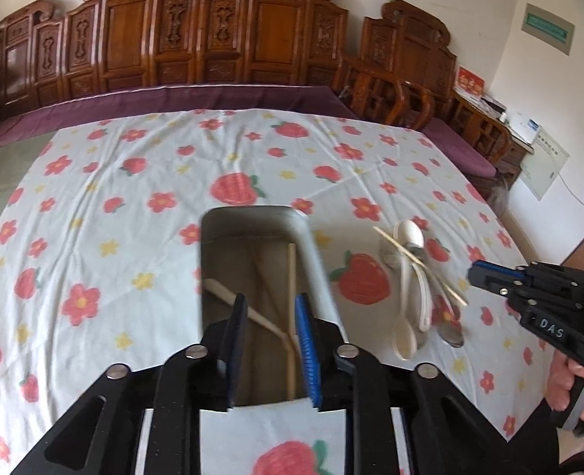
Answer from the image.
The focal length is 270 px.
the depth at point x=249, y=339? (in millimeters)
around 254 mm

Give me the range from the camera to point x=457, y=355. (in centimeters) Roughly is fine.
around 28 cm

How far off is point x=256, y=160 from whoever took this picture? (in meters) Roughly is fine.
around 0.46 m

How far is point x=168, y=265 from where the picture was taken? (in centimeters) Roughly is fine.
around 29 cm

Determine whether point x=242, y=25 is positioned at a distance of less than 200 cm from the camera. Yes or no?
yes

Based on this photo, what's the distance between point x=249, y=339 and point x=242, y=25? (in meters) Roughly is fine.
around 1.25 m

